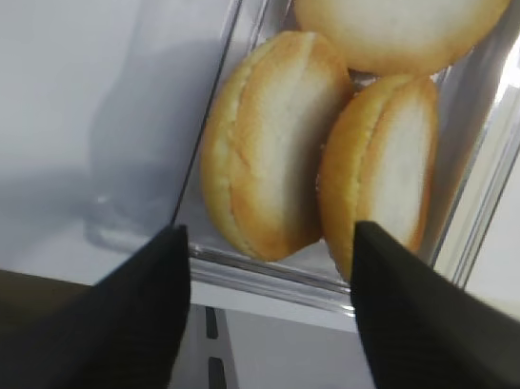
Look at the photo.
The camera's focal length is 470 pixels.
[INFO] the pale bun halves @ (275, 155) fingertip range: 6.2 centimeters
